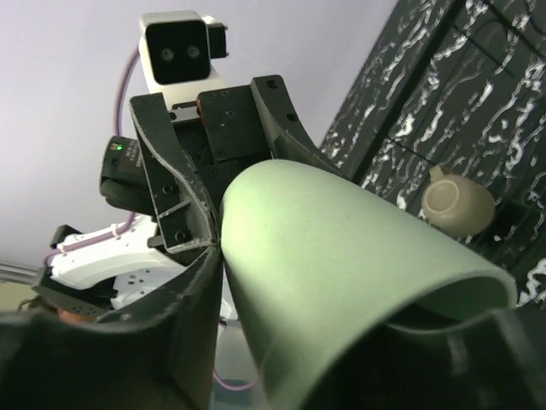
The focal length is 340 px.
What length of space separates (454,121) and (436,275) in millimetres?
483

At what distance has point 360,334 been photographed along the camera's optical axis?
0.242 ft

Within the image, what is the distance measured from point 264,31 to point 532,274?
629mm

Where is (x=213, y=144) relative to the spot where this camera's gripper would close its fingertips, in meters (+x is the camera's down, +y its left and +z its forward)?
(-0.062, 0.040, 0.076)

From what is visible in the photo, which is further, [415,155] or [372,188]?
[372,188]

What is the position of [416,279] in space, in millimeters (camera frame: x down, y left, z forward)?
(17, -33, 79)

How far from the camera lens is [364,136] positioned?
0.655 meters

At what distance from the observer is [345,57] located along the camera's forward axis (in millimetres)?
760

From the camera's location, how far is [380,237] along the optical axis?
0.306ft

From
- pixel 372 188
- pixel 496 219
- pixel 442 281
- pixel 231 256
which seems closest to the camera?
pixel 442 281

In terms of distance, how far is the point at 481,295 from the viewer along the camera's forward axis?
0.097 metres

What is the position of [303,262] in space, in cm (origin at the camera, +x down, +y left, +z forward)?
(1.5, -0.8, 9.3)

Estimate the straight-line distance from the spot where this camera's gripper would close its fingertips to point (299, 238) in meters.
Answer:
0.051

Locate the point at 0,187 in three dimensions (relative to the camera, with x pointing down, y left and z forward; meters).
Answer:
(-0.042, 0.548, 0.656)

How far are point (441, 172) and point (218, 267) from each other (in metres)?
0.347

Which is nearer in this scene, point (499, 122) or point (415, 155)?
point (499, 122)

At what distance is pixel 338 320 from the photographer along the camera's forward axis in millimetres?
76

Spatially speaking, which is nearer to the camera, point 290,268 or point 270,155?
point 290,268

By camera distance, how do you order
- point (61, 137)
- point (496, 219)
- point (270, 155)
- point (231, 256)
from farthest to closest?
point (61, 137) → point (496, 219) → point (270, 155) → point (231, 256)

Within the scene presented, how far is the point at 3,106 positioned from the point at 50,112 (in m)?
0.073

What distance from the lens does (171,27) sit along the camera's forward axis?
217 mm

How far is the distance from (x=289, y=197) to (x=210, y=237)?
4.6 cm

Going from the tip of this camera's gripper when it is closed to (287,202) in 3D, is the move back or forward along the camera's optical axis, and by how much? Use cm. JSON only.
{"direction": "back", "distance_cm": 3.4}

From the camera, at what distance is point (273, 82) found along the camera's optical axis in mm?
231

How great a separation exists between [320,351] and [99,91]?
71.8 centimetres

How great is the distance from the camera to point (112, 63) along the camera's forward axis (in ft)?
2.074

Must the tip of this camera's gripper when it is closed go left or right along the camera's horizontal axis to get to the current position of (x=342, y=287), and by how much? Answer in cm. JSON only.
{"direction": "right", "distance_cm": 1.8}
